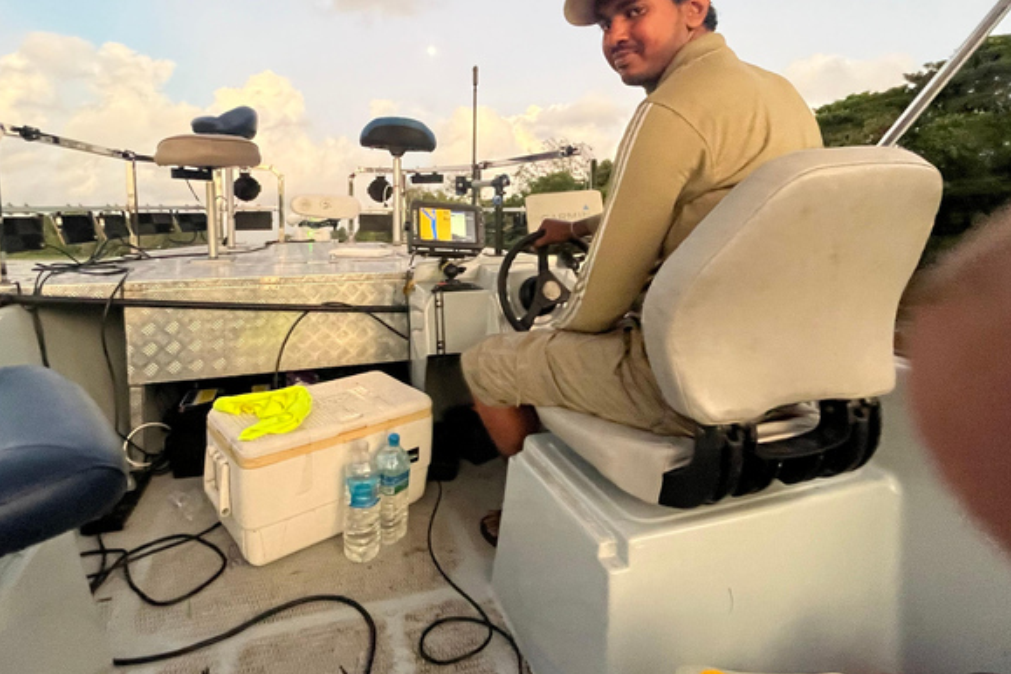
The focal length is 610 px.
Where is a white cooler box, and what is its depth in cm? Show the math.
Pixel: (309, 463)
Opposite edges: (219, 514), (428, 397)
Apparent size = √((428 - 219)² + (514 - 397)²) = 240 px
Actual size ≈ 52.6 cm
Depth = focal length × actual size / apparent size = 610 × 52.6 / 240 = 133.7 cm
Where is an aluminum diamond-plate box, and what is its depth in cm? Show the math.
Pixel: (252, 330)
Opposite edges: (46, 292), (405, 299)
Apparent size = √((405 - 46)² + (299 - 292)²) = 359 px
Actual size ≈ 99.6 cm
Depth = focal length × actual size / apparent size = 610 × 99.6 / 359 = 169.2 cm
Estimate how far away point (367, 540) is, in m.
1.361
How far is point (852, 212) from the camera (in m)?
0.753
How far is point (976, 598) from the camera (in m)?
0.907
